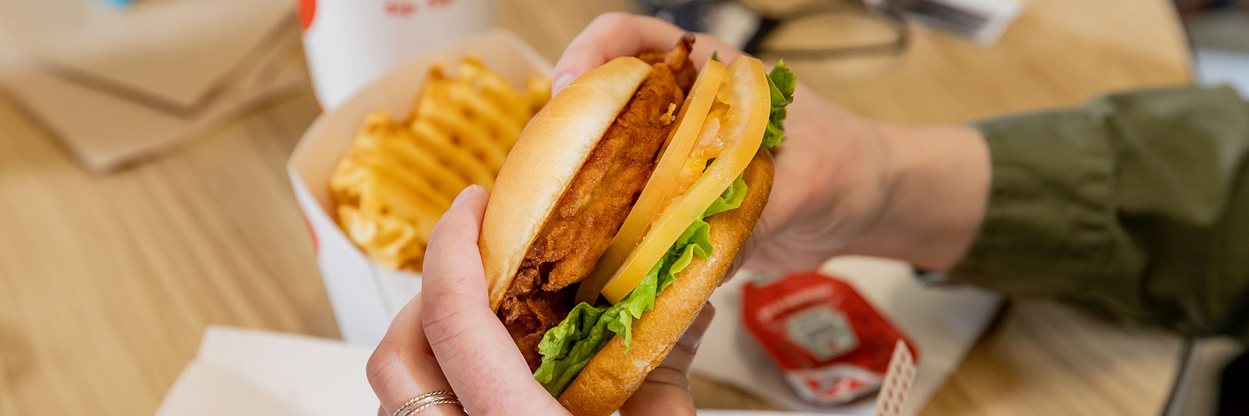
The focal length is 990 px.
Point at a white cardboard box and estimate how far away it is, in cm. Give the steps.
Location: (334, 138)
Opposite edges: (339, 327), (451, 43)
Apparent size = sqrt((451 - 339)^2 + (327 - 43)^2) = 305 px
Physical size: about 12.8 cm
Depth = focal length * physical size / apparent size = 990 * 12.8 / 305 = 41.5 cm
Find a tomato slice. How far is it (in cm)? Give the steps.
Location: (713, 177)
Opposite edges: (613, 303), (764, 73)
Apparent size = sqrt((764 - 613)^2 + (303 - 73)^2) = 275 px
Physical size: about 8.8 cm
Depth = focal length * physical size / apparent size = 990 * 8.8 / 275 = 31.7 cm
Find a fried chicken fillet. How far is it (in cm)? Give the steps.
Location: (596, 203)
Opposite edges: (516, 345), (691, 35)
Apparent size = sqrt((691 - 516)^2 + (345 - 35)^2) = 356 px
Physical size: about 11.7 cm
Depth = focal length * physical size / apparent size = 990 * 11.7 / 356 = 32.5 cm
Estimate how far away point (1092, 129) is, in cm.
47.2
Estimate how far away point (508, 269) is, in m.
0.31
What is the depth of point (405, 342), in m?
0.31
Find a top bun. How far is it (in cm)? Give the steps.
Location: (550, 164)
Opposite edges: (490, 306), (622, 56)
Apparent size = sqrt((622 - 490)^2 + (306 - 56)^2) = 283 px
Physical size: about 8.9 cm
Depth = focal length * physical size / apparent size = 990 * 8.9 / 283 = 31.1 cm
